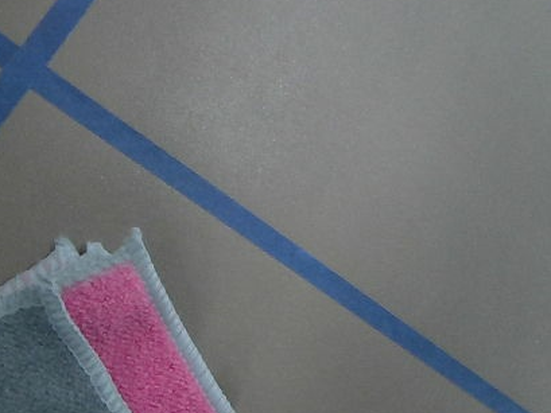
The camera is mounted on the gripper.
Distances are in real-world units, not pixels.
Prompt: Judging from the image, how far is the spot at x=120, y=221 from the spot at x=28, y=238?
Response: 3.1 cm

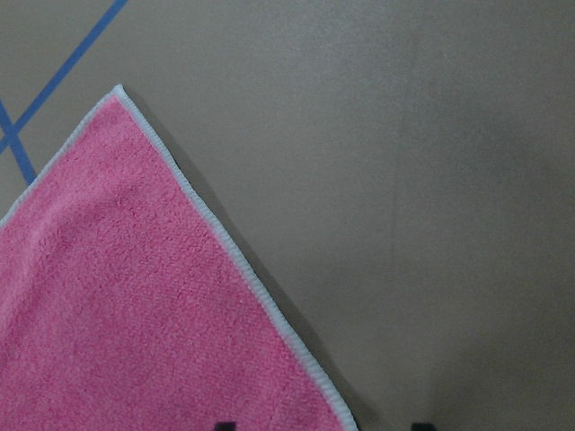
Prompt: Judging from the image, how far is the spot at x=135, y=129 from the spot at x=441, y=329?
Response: 19.6 cm

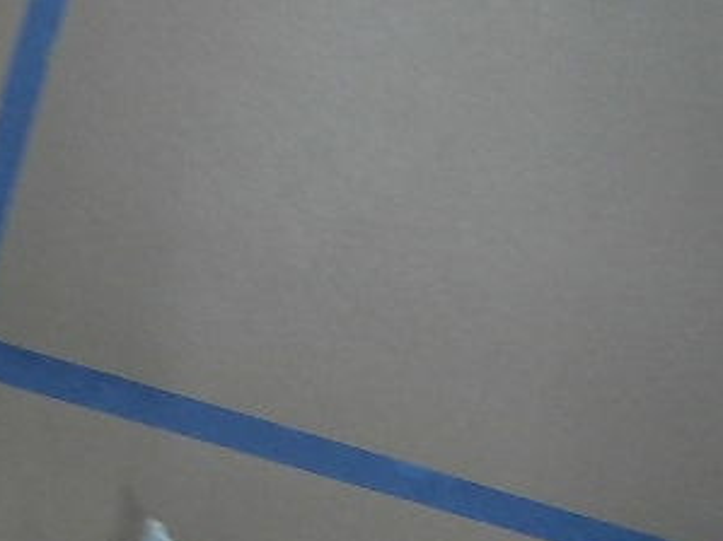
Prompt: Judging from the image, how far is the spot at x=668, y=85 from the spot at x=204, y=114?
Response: 16.6 cm

